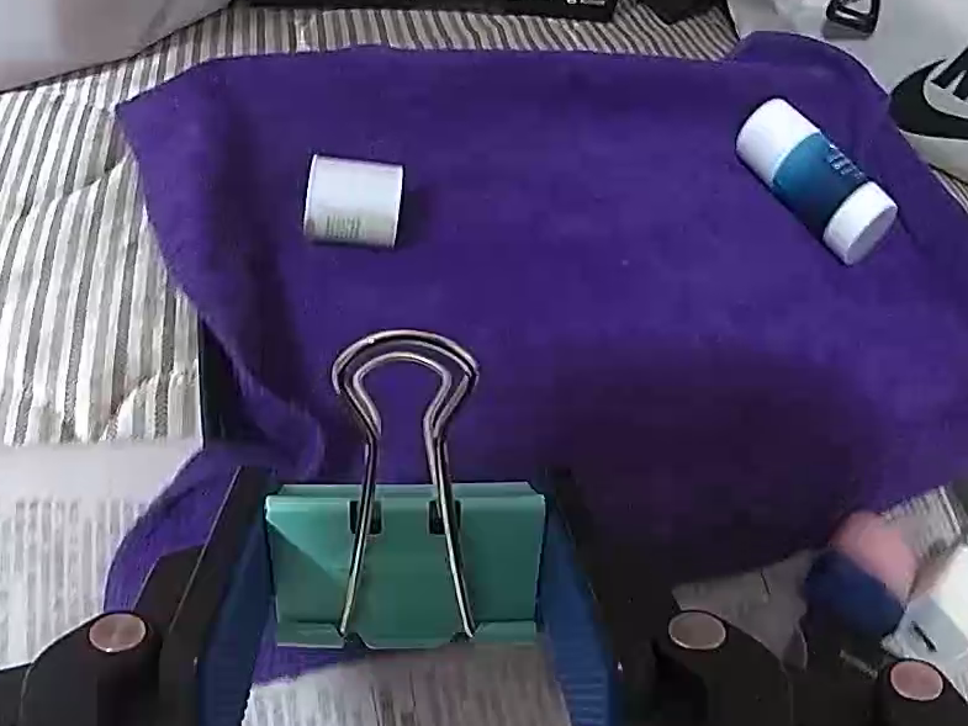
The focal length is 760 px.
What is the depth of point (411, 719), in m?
0.171
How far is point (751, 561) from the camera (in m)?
0.202
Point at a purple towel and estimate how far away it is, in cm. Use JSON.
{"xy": [540, 229], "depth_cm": 28.2}
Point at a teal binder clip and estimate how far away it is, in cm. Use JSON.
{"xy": [405, 575], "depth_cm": 10.6}
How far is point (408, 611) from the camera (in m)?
0.106
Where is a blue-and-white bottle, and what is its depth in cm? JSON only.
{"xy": [818, 180], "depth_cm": 28.6}
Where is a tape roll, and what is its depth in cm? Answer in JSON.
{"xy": [355, 205], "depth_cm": 24.9}
